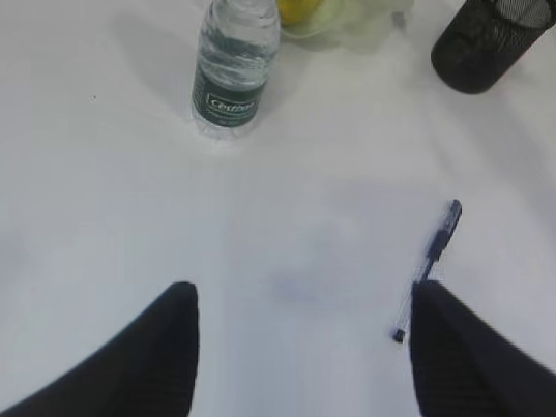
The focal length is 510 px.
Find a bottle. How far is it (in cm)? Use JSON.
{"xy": [239, 34], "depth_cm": 34.8}
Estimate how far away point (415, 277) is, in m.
0.45
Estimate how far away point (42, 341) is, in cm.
35.4
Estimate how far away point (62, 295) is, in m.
0.37
